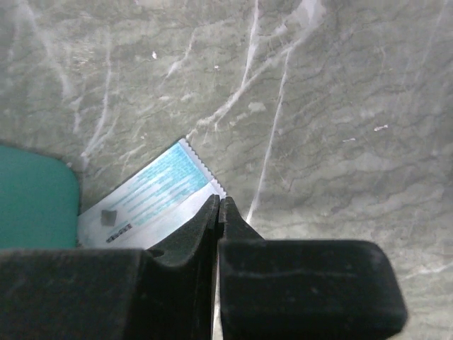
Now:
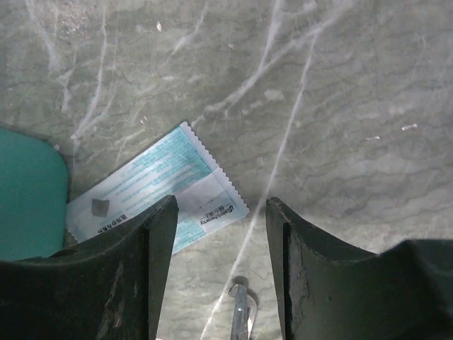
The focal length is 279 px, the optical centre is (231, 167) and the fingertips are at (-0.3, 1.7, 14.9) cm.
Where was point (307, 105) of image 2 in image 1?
[287, 114]
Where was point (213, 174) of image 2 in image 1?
[209, 184]
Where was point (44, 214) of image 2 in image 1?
[58, 224]
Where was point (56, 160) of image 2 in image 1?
[69, 176]
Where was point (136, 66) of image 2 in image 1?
[136, 90]
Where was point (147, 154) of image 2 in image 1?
[150, 167]
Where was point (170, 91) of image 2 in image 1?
[166, 109]
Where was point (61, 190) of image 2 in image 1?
[73, 203]
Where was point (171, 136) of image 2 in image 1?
[171, 151]
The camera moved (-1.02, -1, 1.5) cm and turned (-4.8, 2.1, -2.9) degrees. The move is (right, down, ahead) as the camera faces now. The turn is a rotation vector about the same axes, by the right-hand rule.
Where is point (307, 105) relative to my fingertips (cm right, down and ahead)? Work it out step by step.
Match in image 1: (287, 114)
Lens distortion: small
Without the rotation = (287, 114) rotated by (4.8, -2.1, 2.9) degrees = (281, 93)
Shift in x = 281 − 307 = -26 px
Pixels from centre = 281 − 231 = 50 px
Depth = (focal length × move right − pixels from centre × move ahead) / shift = (279 × (-1.02) − 50 × 1.5) / (-26) = (-284.58 − 75) / (-26) = -359.58 / (-26) = 13.8 cm
Right of the camera = (x − centre x) × depth / focal length = (307 − 231) × 13.8 / 279 = 3.8 cm
Down from the camera = (y − centre y) × depth / focal length = (105 − 167) × 13.8 / 279 = -3.1 cm
Offset = (right, down, depth) − fingertips = (3.8, -3.1, 13.8) − (-0.3, 1.7, 14.9) = (4.1, -4.8, -1.1) cm
Between the fingers? no
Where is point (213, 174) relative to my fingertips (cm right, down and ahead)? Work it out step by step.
Match in image 1: (209, 184)
Lens distortion: small
Without the rotation = (209, 184) rotated by (4.8, -2.1, 2.9) degrees = (198, 159)
Shift in x = 198 − 213 = -15 px
Pixels from centre = 198 − 231 = -33 px
Depth = (focal length × move right − pixels from centre × move ahead) / shift = (279 × (-1.02) − (-33) × 1.5) / (-15) = (-284.58 − (-49.5)) / (-15) = -235.08 / (-15) = 15.7 cm
Right of the camera = (x − centre x) × depth / focal length = (213 − 231) × 15.7 / 279 = -1.0 cm
Down from the camera = (y − centre y) × depth / focal length = (174 − 167) × 15.7 / 279 = 0.4 cm
Offset = (right, down, depth) − fingertips = (-1.0, 0.4, 15.7) − (-0.3, 1.7, 14.9) = (-0.7, -1.3, 0.8) cm
Between the fingers? no
